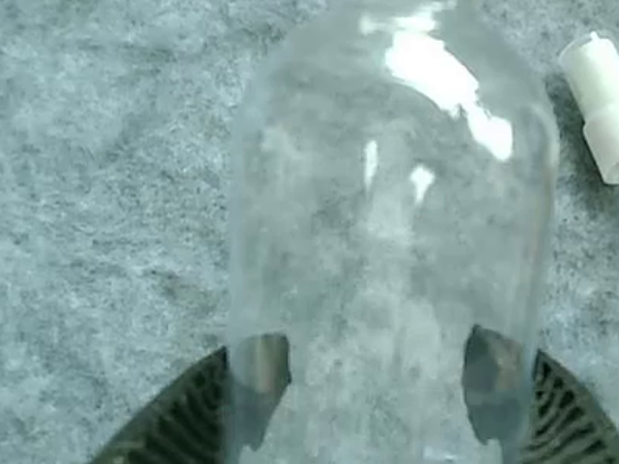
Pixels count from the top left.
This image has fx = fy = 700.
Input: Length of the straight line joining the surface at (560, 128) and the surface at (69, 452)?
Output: 15.5 cm.
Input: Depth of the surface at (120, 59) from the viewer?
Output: 20.3 cm.
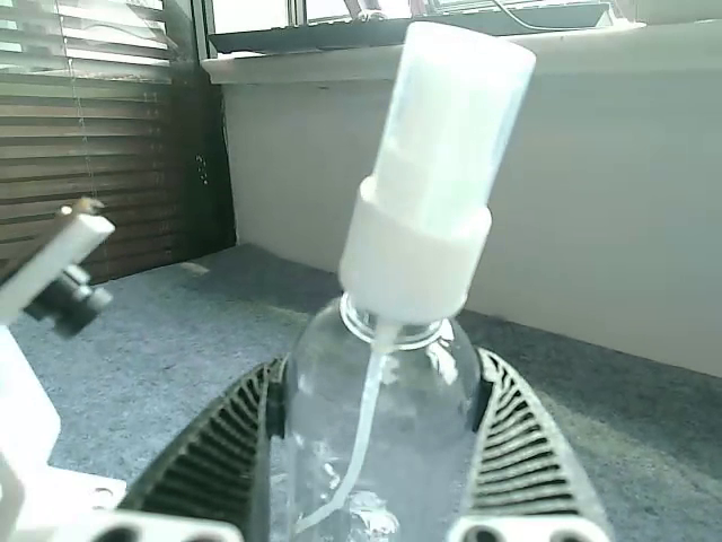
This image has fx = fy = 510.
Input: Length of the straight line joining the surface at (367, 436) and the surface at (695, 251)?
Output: 39.4 cm.
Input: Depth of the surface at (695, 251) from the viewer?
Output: 40.1 cm.
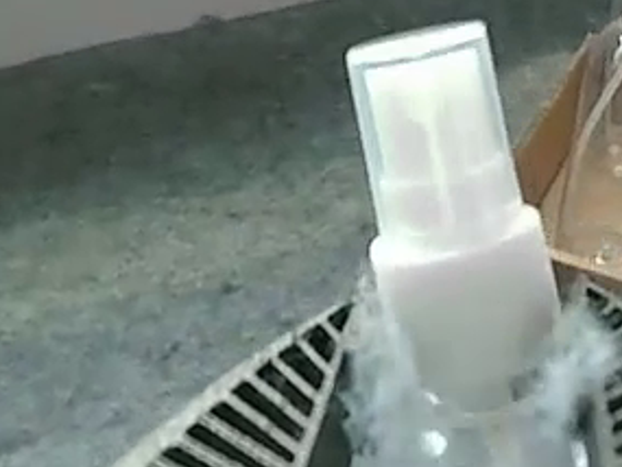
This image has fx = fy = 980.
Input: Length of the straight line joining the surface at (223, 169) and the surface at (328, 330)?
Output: 29.3 cm.
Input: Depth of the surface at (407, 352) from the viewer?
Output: 11.6 cm.
